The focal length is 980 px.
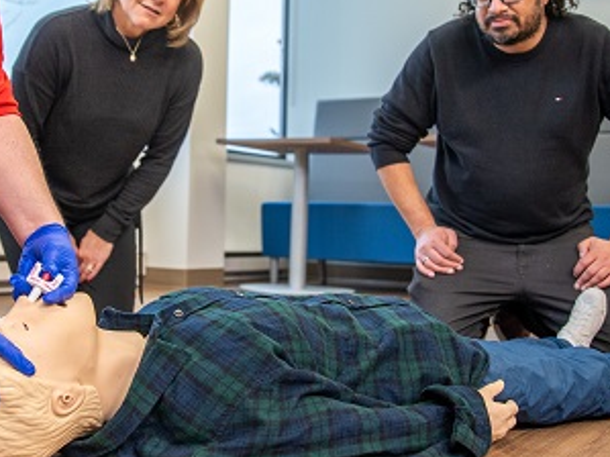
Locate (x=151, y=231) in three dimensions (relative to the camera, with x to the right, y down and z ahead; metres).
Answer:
(-0.77, 0.02, 4.90)

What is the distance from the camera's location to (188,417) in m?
1.27

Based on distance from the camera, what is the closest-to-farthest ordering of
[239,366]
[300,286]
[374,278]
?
1. [239,366]
2. [300,286]
3. [374,278]

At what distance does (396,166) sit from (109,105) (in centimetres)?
73

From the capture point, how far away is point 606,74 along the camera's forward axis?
7.75 ft

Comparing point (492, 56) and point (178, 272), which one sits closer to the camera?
point (492, 56)

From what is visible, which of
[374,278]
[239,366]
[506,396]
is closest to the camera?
[239,366]

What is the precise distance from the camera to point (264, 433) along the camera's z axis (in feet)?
4.08

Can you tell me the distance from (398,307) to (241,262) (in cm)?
427

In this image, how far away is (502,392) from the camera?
5.28ft

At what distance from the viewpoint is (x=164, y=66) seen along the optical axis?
2.49m

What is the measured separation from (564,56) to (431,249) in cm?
55

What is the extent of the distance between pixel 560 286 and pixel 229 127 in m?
3.85

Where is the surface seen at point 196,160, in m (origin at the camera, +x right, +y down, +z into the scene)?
(-0.54, -0.34, 4.83)

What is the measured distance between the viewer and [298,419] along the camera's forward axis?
1.26 meters

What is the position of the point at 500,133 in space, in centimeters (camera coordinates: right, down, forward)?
(45, -22, 236)

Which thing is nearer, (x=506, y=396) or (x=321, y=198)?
(x=506, y=396)

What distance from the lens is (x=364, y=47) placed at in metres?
6.05

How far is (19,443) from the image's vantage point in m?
1.20

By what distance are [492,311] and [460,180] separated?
1.04 feet

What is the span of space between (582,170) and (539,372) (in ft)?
2.72

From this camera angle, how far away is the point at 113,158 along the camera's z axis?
245cm

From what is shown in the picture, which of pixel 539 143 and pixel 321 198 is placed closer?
pixel 539 143
